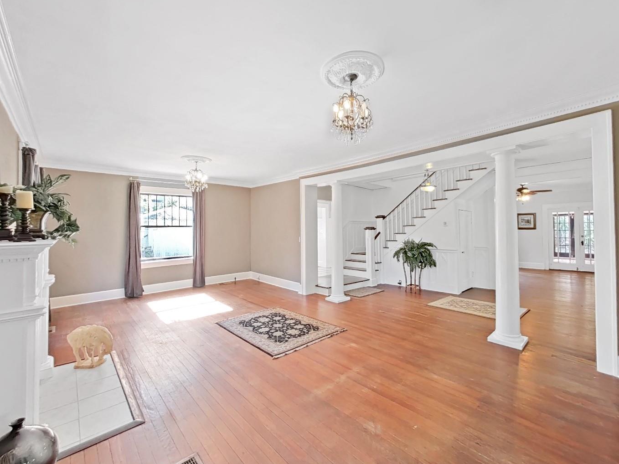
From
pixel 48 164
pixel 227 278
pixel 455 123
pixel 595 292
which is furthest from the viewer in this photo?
pixel 227 278

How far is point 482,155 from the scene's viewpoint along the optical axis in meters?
3.47

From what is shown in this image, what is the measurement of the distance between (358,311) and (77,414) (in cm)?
362

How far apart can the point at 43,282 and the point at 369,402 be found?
307cm

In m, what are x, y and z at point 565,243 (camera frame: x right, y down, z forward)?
(8.12, 0.37, 8.54)

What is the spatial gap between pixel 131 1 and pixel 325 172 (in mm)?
4337

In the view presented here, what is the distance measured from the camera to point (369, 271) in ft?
23.0

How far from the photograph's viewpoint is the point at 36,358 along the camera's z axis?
1.81m

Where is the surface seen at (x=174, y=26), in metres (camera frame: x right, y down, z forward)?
(-0.78, -1.21, 1.72)

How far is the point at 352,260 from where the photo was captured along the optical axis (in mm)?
7667

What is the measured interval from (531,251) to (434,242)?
5260 mm

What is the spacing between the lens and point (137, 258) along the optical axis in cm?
622

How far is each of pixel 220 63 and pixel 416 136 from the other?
2620 mm

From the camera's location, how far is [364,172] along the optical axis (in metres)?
4.91

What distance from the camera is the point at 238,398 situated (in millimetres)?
2541

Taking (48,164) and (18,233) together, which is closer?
(18,233)

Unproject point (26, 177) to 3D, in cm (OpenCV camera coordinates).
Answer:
(-341, -67, 373)

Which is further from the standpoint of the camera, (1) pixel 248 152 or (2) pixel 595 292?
(1) pixel 248 152

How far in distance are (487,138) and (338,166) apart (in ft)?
8.57

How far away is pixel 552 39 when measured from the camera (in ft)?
5.60

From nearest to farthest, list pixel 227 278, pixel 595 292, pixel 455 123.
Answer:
1. pixel 595 292
2. pixel 455 123
3. pixel 227 278

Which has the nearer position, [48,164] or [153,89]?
[153,89]

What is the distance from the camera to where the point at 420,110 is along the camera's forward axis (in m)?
2.85
